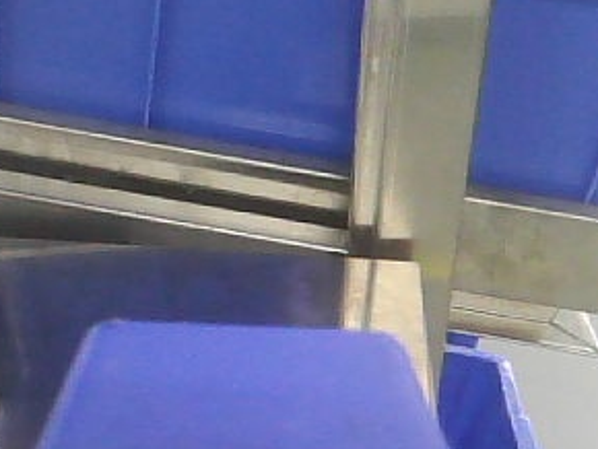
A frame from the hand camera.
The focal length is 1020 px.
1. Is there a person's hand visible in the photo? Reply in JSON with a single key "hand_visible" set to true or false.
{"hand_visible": false}
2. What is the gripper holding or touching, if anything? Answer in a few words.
Can't tell; no gripper clearly visible
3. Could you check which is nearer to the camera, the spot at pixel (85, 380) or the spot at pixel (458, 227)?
spot at pixel (85, 380)
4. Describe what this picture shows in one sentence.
A slightly blurry, tilted close-up of a metal rack with an upright post and horizontal rails, with blue plastic bins or panels above and a smooth blue object in the foreground.
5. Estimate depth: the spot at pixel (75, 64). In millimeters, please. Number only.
662
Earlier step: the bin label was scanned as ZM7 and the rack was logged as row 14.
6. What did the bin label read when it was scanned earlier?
The bin label read ZM7.
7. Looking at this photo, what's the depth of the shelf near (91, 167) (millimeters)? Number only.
658
